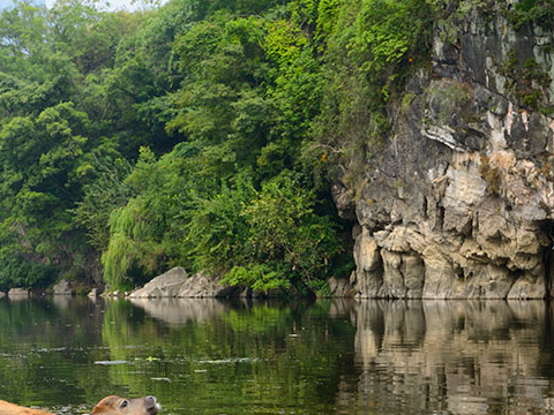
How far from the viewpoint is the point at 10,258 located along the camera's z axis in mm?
54599

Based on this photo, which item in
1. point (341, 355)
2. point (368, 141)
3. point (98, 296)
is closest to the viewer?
point (341, 355)

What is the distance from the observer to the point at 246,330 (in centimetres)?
2096

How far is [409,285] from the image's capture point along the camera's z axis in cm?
3330

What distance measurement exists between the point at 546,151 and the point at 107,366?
1942cm

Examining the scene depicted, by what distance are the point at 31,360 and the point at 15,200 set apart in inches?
1619

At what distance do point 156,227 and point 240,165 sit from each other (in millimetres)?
6367

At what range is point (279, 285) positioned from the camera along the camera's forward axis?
3646 cm

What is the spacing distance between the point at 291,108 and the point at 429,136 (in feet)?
27.8

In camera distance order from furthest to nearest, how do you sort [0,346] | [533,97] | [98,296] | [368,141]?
[98,296], [368,141], [533,97], [0,346]

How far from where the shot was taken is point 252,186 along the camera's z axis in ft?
128

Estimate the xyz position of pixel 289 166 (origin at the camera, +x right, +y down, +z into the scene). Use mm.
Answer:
(547, -1849, 39924)

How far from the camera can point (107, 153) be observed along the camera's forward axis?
176ft

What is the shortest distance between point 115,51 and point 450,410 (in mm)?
52309

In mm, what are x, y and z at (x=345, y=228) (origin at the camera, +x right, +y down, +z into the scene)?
(3058, 955, 39162)

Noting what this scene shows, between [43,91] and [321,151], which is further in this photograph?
[43,91]

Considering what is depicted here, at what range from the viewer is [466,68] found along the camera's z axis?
100 ft

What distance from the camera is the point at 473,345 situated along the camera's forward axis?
1579 centimetres

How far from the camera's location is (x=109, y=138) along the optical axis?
54552 millimetres

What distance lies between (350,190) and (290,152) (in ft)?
14.4

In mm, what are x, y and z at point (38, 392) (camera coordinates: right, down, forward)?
(-3019, 2345, 11034)

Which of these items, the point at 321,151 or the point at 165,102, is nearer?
the point at 321,151
